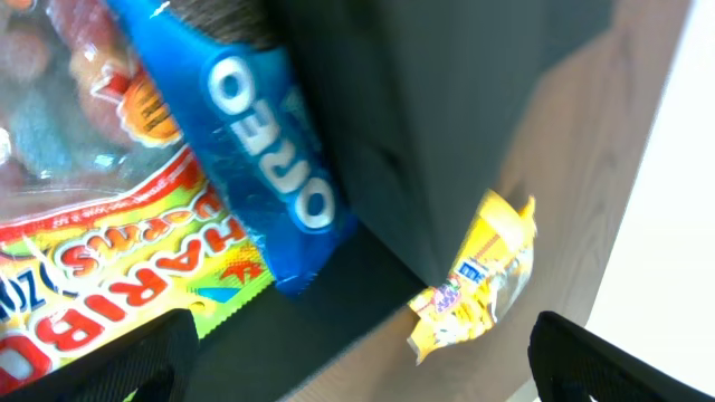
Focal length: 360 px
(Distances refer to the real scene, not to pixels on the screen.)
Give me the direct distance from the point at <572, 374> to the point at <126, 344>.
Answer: 3.6 inches
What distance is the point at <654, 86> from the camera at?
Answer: 14.2 inches
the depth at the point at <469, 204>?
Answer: 6.8 inches
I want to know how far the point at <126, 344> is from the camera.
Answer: 2.8 inches
